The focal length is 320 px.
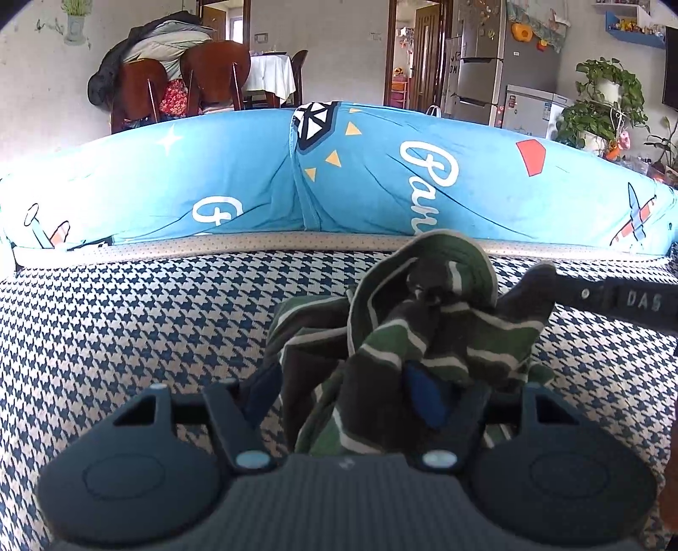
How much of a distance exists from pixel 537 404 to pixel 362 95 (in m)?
4.246

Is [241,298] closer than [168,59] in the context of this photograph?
Yes

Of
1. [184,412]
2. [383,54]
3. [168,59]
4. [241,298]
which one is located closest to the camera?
[184,412]

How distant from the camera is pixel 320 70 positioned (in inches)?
126.31

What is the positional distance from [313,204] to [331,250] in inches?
2.60

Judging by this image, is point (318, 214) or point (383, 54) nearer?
point (318, 214)

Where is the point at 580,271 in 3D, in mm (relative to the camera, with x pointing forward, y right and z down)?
(398, 370, -33)

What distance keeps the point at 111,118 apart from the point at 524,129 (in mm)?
2436

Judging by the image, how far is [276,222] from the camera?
16.19 inches

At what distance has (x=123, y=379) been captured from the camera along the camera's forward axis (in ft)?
0.786

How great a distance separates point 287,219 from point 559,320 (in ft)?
1.219

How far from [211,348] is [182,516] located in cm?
25.5

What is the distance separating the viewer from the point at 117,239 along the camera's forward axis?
0.401 metres

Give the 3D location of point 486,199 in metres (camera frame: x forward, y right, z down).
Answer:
(0.415, 0.204, -0.135)

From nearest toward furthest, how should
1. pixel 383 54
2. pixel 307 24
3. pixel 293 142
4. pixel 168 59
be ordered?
pixel 293 142, pixel 168 59, pixel 307 24, pixel 383 54

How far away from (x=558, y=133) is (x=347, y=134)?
1.646m

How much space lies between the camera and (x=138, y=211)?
0.391 m

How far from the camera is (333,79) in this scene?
3.288 m

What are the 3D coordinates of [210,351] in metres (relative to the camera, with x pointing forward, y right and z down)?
(0.274, -0.127, 0.055)

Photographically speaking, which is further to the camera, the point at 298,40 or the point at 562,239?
the point at 298,40

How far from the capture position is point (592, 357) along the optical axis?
27.3 cm

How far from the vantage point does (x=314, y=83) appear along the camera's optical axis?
3287 mm

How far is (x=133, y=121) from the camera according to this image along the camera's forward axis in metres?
1.191
